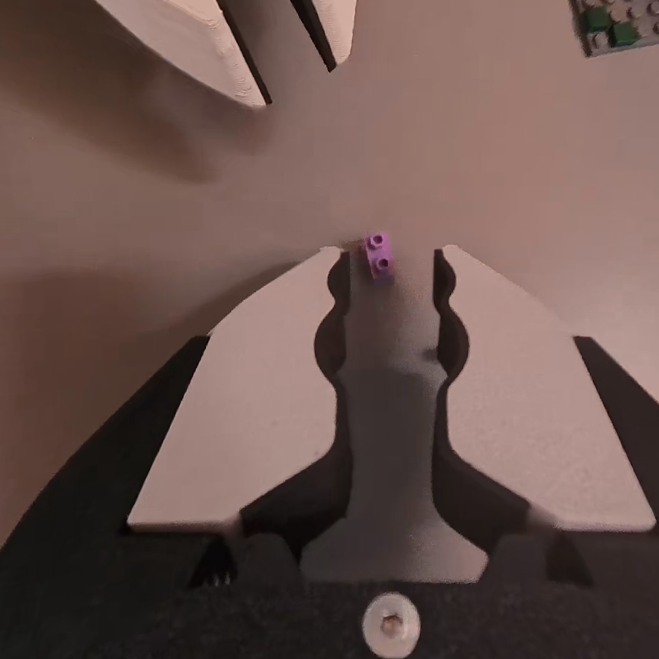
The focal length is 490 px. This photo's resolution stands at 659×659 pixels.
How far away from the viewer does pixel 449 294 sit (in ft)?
0.345

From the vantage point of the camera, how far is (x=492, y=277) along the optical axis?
108 millimetres

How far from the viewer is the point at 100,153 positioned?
7.22 inches

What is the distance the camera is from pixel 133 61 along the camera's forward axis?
0.183 metres

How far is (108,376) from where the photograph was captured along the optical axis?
180 mm

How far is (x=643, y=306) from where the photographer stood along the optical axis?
160 millimetres

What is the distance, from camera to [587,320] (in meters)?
0.162

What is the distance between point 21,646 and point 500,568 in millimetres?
52

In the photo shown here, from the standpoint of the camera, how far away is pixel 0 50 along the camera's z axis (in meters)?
0.188

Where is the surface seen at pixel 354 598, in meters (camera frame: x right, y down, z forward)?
(0.003, 0.028, 0.055)

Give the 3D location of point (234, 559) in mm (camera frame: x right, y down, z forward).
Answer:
(-12, 30, 71)

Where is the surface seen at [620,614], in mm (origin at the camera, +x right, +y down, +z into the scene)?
(31, 29, 50)

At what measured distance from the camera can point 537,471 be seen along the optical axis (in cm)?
6.8
